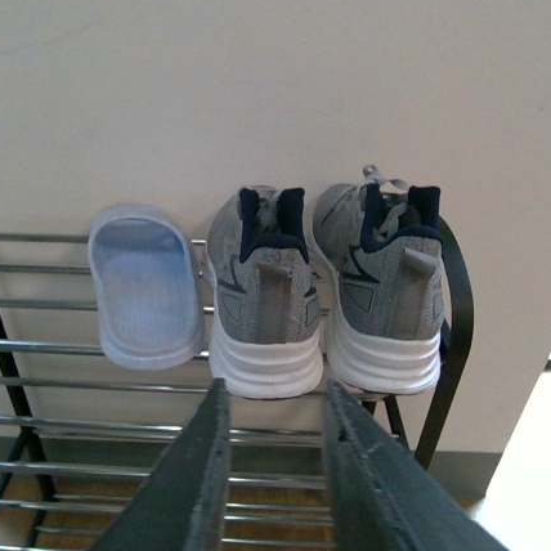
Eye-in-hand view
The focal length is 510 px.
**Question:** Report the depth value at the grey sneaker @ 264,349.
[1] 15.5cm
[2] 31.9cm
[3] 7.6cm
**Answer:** 2

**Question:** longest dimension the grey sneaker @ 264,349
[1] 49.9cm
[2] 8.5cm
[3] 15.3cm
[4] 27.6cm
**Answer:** 3

